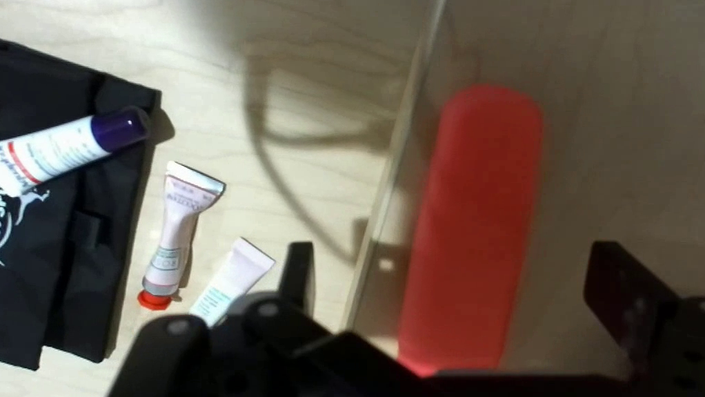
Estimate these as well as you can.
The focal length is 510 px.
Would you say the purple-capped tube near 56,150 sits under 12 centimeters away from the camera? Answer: no
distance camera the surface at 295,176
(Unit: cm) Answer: Estimated at 26.7 centimeters.
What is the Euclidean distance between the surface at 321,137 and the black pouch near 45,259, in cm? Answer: About 15.9 centimeters.
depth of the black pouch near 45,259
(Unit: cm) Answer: 26.8 centimeters or so.
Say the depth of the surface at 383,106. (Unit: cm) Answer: 25.4 centimeters, roughly.
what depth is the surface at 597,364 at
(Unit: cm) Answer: I'd estimate 21.6 centimeters.
